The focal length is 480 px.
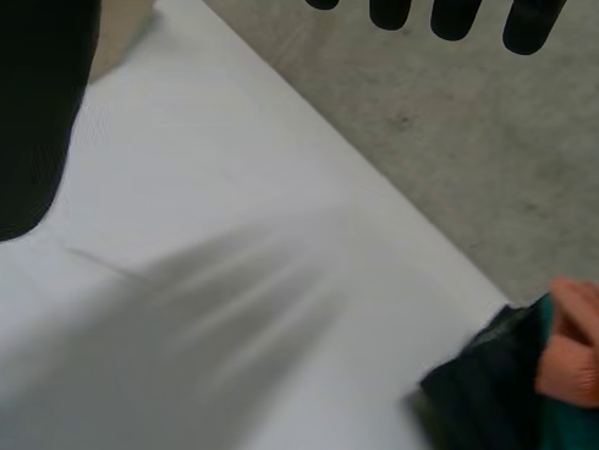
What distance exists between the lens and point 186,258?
0.274 m

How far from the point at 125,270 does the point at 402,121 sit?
20.10 inches

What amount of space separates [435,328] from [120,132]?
0.300 m

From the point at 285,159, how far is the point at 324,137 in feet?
0.560

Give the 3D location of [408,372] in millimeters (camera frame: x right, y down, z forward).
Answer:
(76, 102, 340)

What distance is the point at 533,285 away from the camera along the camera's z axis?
0.639m

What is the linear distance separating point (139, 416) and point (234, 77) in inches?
17.42

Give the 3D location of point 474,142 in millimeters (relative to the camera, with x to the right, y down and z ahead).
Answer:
(232, -109, 631)

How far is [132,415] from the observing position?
0.189 meters

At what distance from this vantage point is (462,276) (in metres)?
0.591

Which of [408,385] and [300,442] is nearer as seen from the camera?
[300,442]

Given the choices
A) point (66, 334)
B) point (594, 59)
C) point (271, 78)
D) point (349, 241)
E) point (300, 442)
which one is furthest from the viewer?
point (271, 78)

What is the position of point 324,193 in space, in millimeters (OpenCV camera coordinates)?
(25, -31, 480)

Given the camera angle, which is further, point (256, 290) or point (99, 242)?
point (256, 290)

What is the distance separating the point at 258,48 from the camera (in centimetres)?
72.9

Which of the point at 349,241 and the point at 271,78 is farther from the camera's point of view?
the point at 271,78

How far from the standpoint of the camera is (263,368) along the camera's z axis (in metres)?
0.252

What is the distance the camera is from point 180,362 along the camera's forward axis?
0.221 metres

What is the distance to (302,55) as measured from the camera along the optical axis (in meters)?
0.702

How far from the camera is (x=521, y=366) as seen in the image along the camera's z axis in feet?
0.860

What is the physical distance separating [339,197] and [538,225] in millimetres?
296

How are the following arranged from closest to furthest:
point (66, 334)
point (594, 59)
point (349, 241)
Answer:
point (66, 334) < point (349, 241) < point (594, 59)

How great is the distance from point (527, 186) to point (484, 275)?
13.3cm
